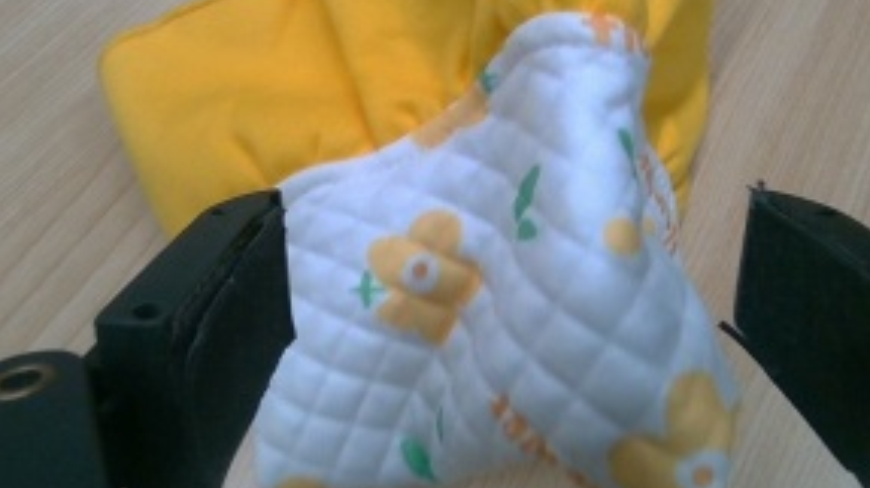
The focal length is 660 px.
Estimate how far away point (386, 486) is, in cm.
16.0
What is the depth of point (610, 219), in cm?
11.2
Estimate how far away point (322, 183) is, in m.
0.164
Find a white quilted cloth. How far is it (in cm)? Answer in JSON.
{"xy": [504, 344], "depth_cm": 12.5}
